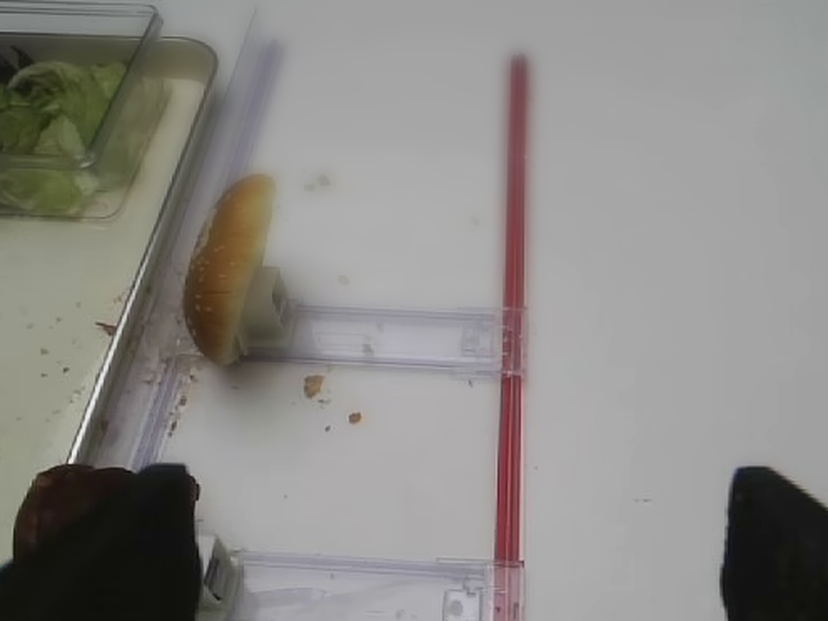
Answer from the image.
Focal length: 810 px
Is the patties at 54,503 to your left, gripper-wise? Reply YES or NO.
YES.

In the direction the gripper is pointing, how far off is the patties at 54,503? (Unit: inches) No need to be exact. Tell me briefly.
About 6 in.

